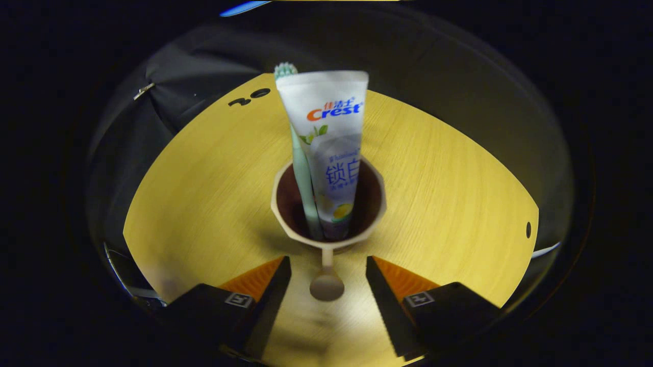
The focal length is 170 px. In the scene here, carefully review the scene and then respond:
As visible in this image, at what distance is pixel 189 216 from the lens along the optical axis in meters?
0.205

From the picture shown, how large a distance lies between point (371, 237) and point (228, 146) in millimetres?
306

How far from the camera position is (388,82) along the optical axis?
28.1cm

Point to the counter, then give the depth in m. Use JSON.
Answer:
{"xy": [204, 204], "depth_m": 0.216}

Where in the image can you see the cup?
[287,207]

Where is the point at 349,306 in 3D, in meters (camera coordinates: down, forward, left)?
(0.171, 0.156, -0.029)

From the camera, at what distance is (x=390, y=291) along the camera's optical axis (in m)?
0.079

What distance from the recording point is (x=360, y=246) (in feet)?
0.630

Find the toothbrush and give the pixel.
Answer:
(301,173)

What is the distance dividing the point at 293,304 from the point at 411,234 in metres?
0.192

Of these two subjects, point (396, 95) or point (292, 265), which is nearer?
point (292, 265)

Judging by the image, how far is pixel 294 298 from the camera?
0.162 metres

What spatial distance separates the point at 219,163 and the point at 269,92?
26.7cm

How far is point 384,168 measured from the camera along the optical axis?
0.787ft

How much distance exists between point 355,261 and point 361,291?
0.049 m

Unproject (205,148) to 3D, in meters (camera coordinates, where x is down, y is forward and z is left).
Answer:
(-0.095, 0.269, 0.260)

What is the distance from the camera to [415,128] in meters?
0.281

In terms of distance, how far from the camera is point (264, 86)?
1.218 feet

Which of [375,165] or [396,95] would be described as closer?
[375,165]

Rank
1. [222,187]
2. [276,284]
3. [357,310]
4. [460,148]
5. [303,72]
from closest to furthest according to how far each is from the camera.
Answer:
1. [276,284]
2. [357,310]
3. [222,187]
4. [460,148]
5. [303,72]
